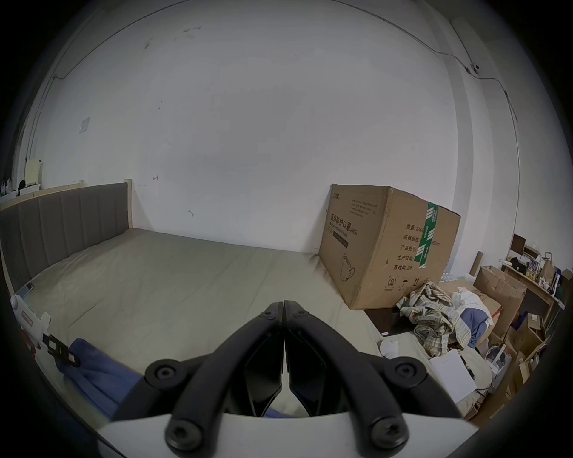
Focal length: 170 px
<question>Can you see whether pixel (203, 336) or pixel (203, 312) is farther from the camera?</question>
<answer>pixel (203, 312)</answer>
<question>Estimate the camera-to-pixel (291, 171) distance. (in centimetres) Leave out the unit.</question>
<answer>104.0</answer>
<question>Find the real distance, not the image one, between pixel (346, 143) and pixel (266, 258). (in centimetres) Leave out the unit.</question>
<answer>91.4</answer>
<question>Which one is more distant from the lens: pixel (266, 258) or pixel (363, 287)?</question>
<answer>pixel (266, 258)</answer>
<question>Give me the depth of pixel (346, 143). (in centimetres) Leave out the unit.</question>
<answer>100.6</answer>
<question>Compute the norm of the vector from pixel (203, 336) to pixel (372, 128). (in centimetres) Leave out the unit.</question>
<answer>145.9</answer>
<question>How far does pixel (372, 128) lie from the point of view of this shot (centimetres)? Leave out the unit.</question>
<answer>97.8</answer>
